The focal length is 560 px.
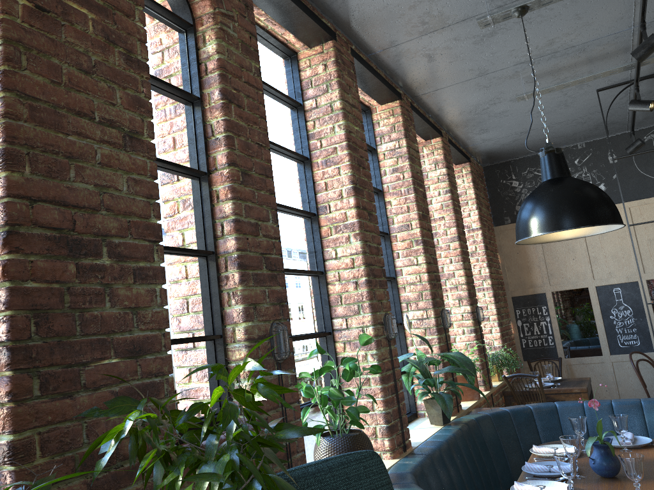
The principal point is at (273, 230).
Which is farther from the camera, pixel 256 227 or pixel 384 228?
pixel 384 228

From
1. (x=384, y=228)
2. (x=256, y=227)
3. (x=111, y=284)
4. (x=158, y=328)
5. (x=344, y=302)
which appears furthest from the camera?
(x=384, y=228)

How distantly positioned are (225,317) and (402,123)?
9.23 ft

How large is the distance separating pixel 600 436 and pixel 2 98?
9.77 ft

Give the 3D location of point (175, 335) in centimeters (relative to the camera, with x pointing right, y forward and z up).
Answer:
(-33, 190, -35)

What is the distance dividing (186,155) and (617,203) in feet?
19.5

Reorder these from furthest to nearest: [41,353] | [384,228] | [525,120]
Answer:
[525,120] > [384,228] > [41,353]

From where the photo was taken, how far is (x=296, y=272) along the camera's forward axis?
9.65ft

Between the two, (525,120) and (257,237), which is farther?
(525,120)

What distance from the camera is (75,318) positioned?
1386 millimetres

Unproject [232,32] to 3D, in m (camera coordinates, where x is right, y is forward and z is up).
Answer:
(-0.17, 2.32, 0.82)

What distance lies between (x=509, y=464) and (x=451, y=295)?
174cm

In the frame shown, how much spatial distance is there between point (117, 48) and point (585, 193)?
234 cm

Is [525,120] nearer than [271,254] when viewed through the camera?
No

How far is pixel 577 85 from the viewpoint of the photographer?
4.83 m

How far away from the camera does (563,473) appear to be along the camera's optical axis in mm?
2476

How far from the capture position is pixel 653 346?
19.8ft

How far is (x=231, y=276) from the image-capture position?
6.81ft

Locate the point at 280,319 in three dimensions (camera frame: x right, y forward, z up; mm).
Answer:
(27, 2240, -356)

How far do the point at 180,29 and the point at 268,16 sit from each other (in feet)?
3.00

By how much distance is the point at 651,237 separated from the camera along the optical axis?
242 inches

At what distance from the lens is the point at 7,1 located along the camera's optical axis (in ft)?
4.59

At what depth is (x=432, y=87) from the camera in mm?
4514
